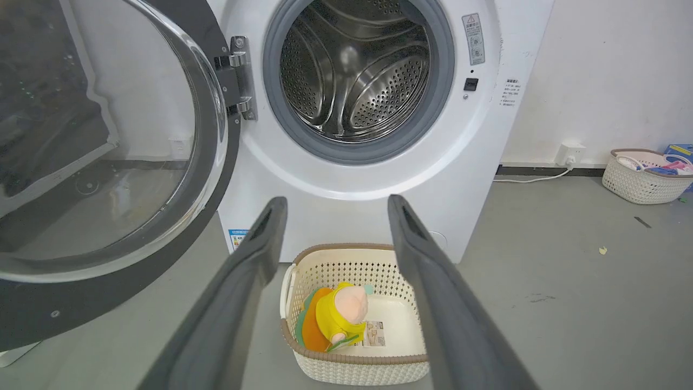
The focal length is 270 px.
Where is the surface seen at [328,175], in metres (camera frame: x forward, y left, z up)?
(0.573, 0.032, 0.029)

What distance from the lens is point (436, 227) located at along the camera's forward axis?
0.63 m

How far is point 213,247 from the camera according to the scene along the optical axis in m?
0.78

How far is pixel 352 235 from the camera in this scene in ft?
2.11

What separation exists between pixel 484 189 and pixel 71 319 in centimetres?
70.7

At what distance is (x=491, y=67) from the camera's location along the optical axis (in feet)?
1.49

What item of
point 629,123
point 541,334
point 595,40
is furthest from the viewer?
point 629,123

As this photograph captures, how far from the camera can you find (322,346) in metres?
0.48

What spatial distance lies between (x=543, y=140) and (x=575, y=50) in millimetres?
353

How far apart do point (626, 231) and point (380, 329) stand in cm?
95.9

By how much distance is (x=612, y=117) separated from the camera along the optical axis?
103.9cm

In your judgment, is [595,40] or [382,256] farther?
[595,40]

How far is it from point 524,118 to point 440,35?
83.9 centimetres

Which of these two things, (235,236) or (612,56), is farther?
(612,56)

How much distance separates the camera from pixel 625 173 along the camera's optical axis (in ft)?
3.32

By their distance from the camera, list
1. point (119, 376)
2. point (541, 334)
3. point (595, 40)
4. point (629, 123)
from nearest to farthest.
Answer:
1. point (119, 376)
2. point (541, 334)
3. point (595, 40)
4. point (629, 123)

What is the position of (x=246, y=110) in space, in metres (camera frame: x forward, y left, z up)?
(0.471, 0.172, 0.140)

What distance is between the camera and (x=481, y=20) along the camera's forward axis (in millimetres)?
418

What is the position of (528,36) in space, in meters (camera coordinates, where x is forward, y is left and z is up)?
(0.416, -0.305, 0.251)

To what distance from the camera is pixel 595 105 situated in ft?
3.33

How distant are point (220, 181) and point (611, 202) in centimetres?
141.0

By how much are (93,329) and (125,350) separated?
0.365ft

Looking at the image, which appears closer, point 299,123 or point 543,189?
point 299,123
